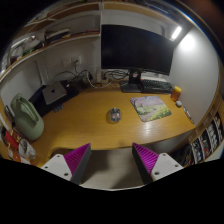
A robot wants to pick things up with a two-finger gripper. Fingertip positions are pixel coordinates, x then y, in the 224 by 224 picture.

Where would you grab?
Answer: [[108, 115], [122, 115]]

